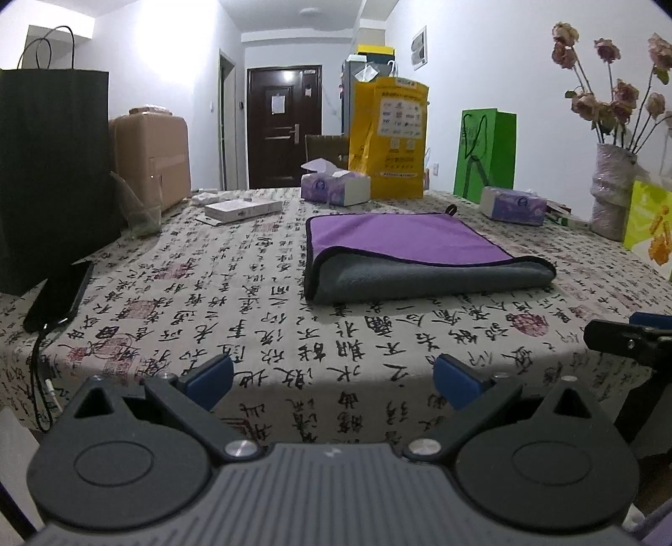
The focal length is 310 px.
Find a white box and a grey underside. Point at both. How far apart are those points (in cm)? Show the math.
White box: pixel (236, 209), depth ≈ 54.4 cm
Grey underside: pixel (348, 277), depth ≈ 28.3 cm
Offset across the image ≈ 23.0 cm
Depth offset = 54.4 - 28.3 = 26.1 cm
Distance = sqrt(offset across the image^2 + depth offset^2) = sqrt(23.0^2 + 26.1^2) = 34.8 cm
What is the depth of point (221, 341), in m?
0.230
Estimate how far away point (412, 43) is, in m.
2.105
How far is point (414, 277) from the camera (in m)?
0.293
